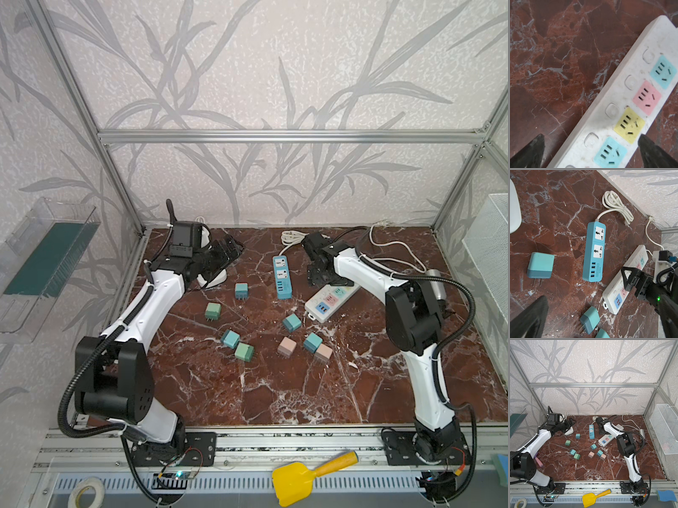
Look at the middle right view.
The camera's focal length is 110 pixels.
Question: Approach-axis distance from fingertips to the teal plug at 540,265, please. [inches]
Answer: Looks like 4.6 inches.

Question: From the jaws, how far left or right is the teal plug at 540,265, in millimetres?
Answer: Maybe 121 millimetres left.

